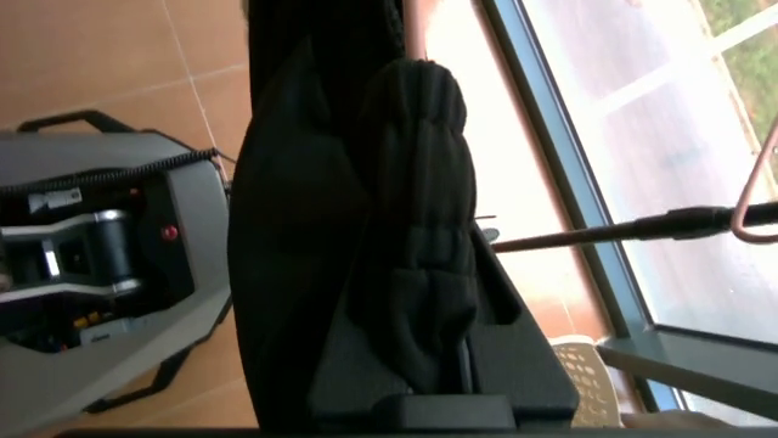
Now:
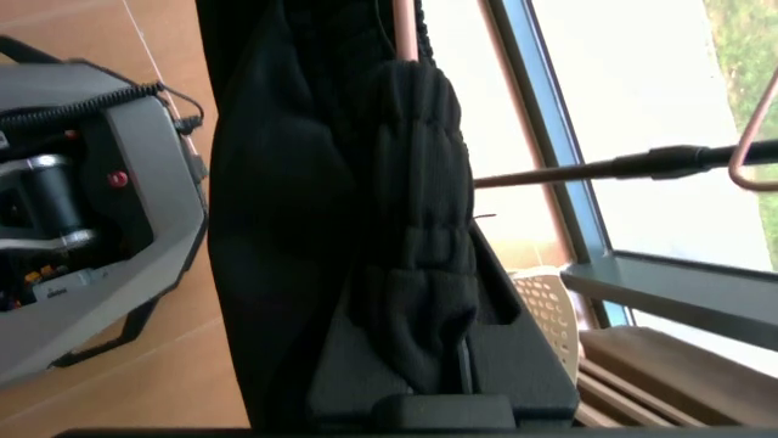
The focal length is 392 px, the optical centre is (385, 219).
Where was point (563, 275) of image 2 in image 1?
[600, 348]
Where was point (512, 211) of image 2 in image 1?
[541, 275]
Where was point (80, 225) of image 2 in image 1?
[130, 274]
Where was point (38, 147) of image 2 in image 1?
[105, 203]
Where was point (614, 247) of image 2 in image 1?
[655, 321]
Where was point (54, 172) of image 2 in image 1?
[115, 225]
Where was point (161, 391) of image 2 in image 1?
out of view
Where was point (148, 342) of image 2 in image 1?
[176, 395]
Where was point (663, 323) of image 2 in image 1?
[717, 407]
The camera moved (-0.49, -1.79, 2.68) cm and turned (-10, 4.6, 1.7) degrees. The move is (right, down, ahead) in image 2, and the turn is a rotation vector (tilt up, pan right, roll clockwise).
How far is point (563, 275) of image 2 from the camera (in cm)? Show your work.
In image 1: (600, 348)
Lens distortion: small
Without the rotation = (600, 348) rotated by (10, -4.6, -1.7) degrees = (556, 267)
Parallax in y = 267 - 275 = -8 px, too small to triangulate
Depth by eye ~ 129.3 cm
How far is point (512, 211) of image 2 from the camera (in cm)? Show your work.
In image 1: (541, 275)
Lens distortion: small
Without the rotation = (541, 275) rotated by (10, -4.6, -1.7) degrees = (505, 202)
Parallax in y = 202 - 211 = -9 px, too small to triangulate
Depth by eye ~ 124.0 cm
